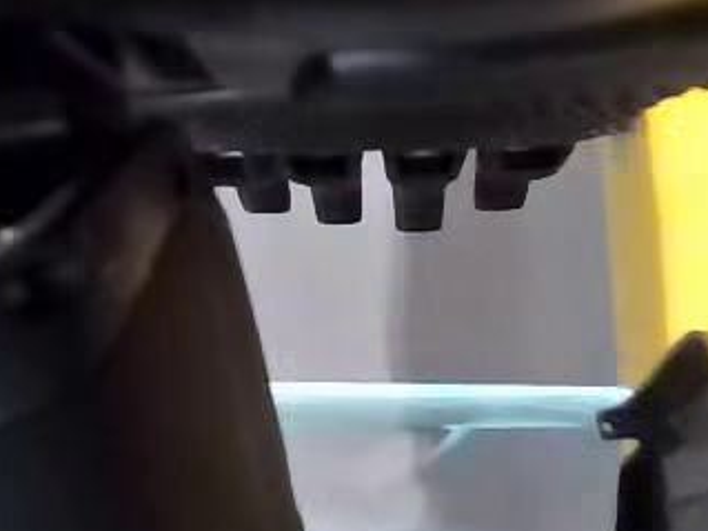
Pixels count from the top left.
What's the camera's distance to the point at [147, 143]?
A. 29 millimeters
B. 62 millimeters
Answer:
B
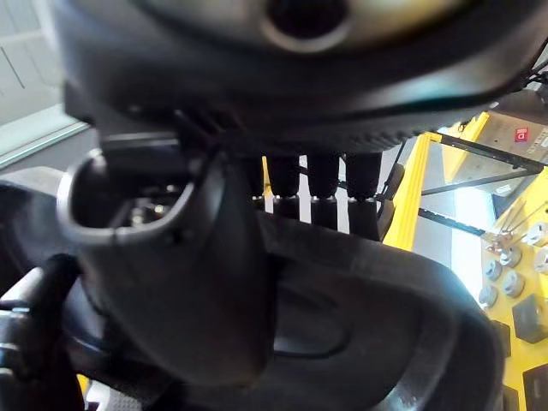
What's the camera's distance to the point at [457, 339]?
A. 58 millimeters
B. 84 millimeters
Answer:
B
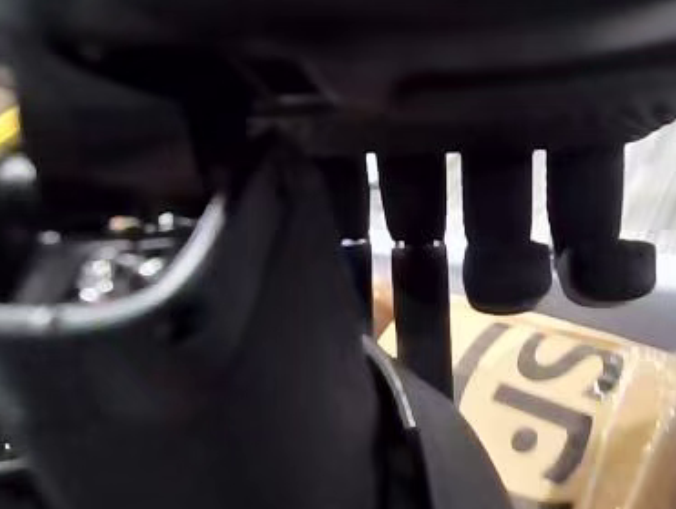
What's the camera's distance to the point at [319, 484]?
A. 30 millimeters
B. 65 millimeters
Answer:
B
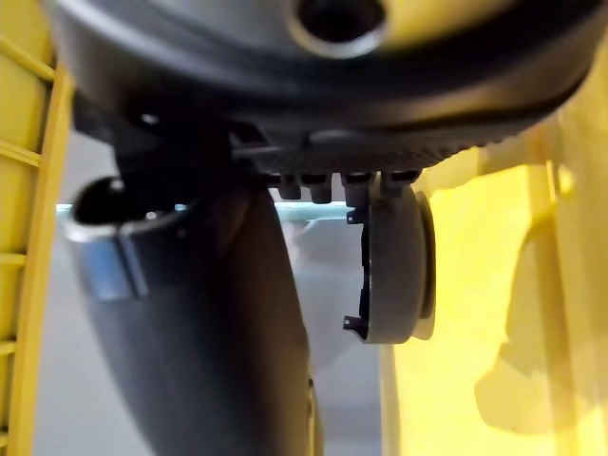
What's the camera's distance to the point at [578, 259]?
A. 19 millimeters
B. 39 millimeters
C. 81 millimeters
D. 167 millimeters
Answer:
C
